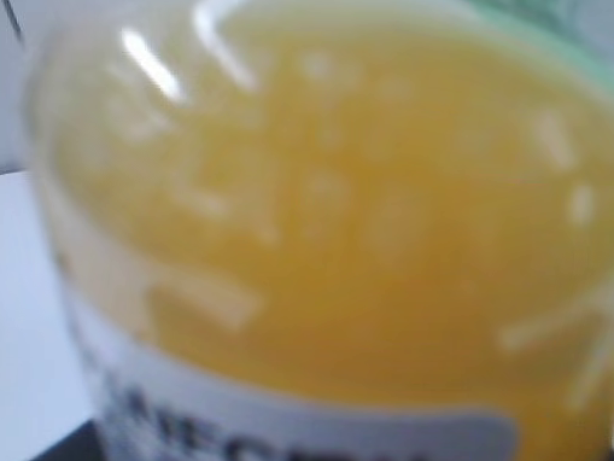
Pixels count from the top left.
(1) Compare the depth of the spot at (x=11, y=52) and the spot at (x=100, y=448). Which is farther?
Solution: the spot at (x=11, y=52)
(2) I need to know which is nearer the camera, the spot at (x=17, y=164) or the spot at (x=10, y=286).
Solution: the spot at (x=10, y=286)
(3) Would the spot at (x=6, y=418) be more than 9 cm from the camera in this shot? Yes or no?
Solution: yes
